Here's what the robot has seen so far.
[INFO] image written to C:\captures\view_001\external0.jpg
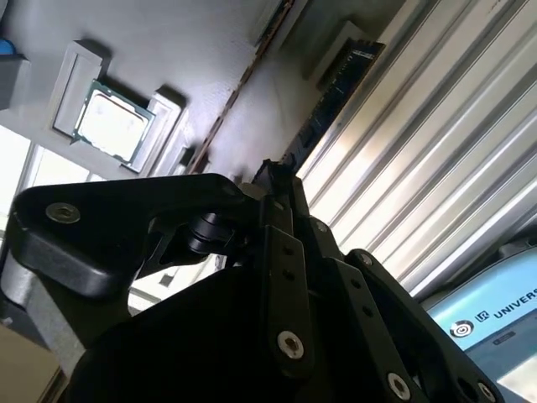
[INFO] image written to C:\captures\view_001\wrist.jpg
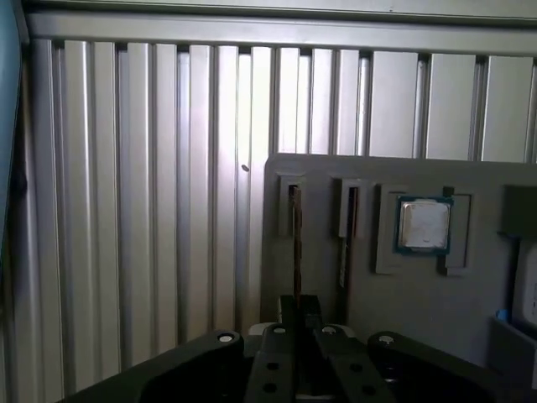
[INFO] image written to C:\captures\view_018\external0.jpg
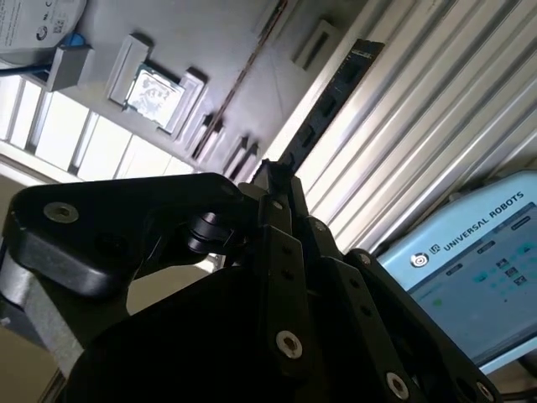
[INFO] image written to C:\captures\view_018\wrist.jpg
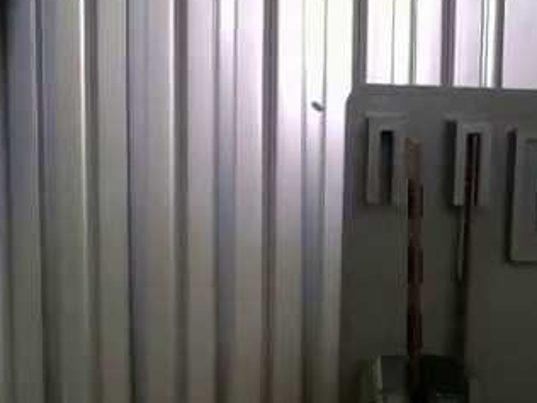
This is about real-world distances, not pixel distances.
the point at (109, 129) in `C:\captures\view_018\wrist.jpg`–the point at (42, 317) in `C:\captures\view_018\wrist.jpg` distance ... 9 cm
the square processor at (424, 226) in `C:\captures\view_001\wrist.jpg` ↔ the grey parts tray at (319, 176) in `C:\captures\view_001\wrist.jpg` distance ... 7 cm
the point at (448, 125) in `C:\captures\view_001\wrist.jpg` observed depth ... 22 cm
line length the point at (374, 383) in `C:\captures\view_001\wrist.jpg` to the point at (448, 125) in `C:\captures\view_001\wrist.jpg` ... 20 cm
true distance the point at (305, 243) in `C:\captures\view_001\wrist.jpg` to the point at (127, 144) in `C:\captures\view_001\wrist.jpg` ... 13 cm
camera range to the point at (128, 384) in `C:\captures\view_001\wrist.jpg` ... 8 cm
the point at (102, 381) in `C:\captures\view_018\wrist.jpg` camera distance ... 32 cm
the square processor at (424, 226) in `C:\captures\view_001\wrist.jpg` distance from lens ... 21 cm
